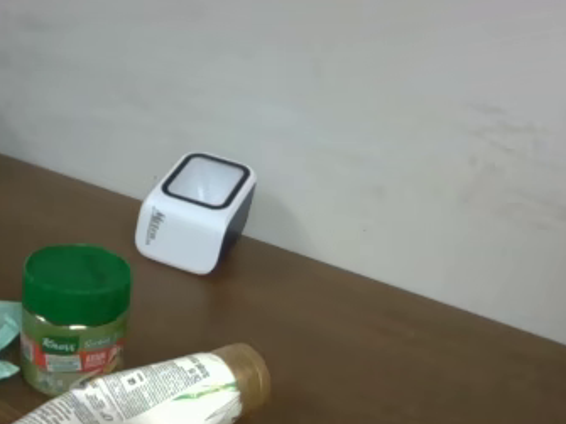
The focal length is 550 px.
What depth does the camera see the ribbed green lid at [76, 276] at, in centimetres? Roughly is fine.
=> I'd say 33 centimetres.
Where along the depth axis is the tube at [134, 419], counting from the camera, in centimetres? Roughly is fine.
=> It's roughly 30 centimetres from the lens.
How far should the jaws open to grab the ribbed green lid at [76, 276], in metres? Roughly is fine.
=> Approximately 0.06 metres.
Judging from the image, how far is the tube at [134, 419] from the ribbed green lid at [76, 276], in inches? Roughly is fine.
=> Around 4 inches, point to point.
